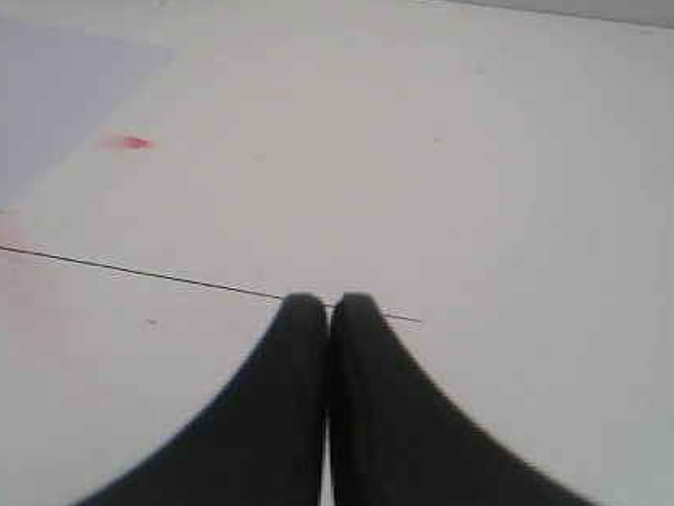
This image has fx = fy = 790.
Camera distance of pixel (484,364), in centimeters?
36.9 centimeters or so.
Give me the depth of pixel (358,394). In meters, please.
I'd say 0.089 meters.
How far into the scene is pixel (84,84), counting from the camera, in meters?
Around 0.532 meters.
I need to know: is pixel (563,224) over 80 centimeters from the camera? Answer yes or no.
No
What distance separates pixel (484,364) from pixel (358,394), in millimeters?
Around 290 millimeters, point to point.
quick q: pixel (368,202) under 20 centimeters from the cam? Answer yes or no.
No
